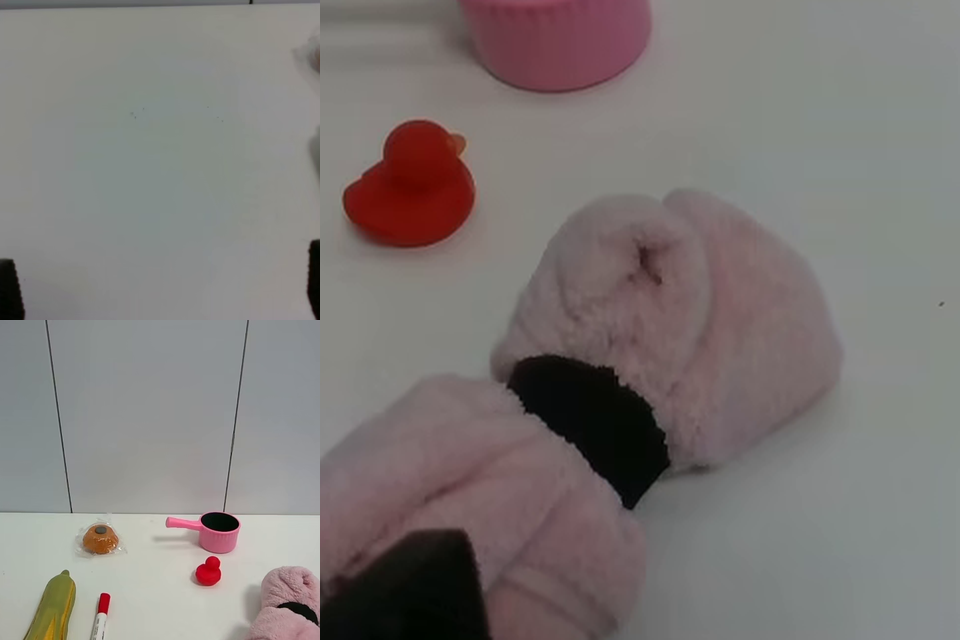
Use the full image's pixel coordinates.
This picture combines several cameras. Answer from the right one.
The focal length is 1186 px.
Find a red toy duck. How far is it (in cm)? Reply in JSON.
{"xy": [410, 184], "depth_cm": 46.7}
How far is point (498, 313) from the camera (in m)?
0.463
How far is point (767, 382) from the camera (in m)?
0.396
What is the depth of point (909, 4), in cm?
57.3
